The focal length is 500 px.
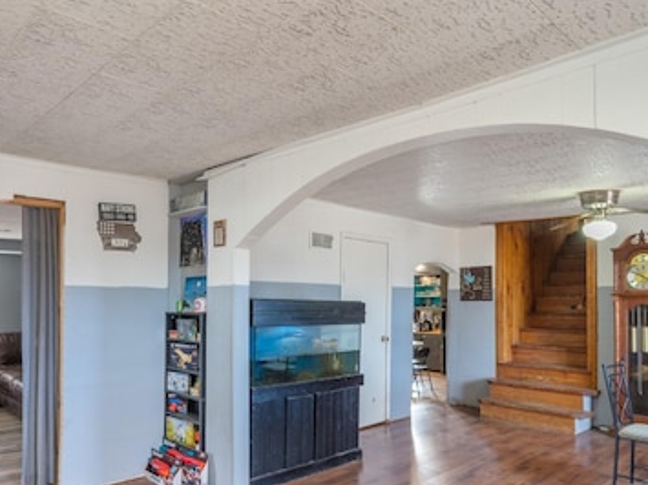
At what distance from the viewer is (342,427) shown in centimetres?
444

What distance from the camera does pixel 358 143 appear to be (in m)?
2.97

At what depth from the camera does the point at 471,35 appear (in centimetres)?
203

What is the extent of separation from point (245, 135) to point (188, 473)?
249cm

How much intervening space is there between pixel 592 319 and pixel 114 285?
18.1ft

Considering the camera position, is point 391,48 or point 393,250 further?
point 393,250

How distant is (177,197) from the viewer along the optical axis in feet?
13.3

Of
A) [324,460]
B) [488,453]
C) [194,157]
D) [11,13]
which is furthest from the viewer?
[488,453]

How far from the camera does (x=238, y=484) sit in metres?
3.35

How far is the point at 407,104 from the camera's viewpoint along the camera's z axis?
270 centimetres

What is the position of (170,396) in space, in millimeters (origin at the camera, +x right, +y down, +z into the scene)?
(-1286, 1289, 3892)

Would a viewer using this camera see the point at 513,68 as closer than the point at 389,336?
Yes

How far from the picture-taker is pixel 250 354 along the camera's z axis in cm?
369

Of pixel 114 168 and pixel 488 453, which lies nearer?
pixel 114 168

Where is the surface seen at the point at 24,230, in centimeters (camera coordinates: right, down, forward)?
(-230, -10, 350)

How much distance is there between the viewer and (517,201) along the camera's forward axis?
17.8 ft

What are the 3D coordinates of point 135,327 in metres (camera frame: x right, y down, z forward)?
(-1.54, 0.69, 3.81)

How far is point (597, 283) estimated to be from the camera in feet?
21.4

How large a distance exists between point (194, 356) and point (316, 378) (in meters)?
1.11

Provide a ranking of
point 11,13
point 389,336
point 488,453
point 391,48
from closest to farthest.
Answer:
point 11,13, point 391,48, point 488,453, point 389,336

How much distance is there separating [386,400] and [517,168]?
3184 mm

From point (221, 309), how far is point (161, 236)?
994 mm

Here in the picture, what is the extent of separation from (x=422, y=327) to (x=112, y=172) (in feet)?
29.1
